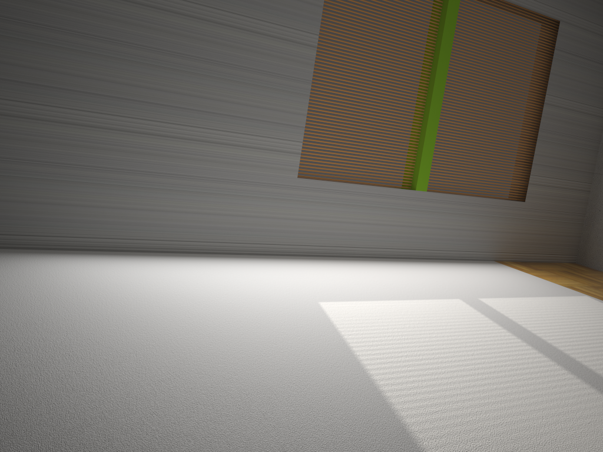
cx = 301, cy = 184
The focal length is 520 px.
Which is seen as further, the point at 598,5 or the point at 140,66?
the point at 598,5

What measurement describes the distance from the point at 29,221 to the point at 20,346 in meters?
1.52

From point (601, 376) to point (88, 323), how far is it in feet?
8.66

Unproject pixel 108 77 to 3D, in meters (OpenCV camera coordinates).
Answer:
(-1.30, -0.72, 3.52)

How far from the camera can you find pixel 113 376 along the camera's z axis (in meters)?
2.00

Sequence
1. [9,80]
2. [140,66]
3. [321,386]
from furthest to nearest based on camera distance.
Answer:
[140,66] > [9,80] > [321,386]

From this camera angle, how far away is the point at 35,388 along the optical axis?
184 cm

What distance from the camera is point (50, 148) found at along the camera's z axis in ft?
11.2

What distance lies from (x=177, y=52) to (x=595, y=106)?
478 centimetres

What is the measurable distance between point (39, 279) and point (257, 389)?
5.21 ft

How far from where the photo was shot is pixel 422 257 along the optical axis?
16.6ft

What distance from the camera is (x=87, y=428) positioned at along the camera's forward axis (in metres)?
1.66

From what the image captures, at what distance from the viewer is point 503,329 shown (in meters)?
3.29

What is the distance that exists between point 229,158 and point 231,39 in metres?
0.89

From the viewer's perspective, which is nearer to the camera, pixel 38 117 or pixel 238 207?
pixel 38 117

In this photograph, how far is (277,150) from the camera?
4.18 m

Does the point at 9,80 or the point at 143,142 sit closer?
the point at 9,80

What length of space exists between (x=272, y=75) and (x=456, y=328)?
227cm

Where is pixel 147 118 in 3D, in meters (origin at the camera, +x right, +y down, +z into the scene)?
(-1.09, -0.47, 3.68)

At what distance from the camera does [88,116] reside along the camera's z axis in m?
3.50

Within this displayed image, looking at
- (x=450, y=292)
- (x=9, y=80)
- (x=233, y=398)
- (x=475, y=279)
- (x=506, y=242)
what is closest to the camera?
(x=233, y=398)

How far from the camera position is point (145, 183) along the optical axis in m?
3.74

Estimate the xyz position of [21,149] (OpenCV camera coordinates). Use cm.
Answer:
(-180, -23, 335)
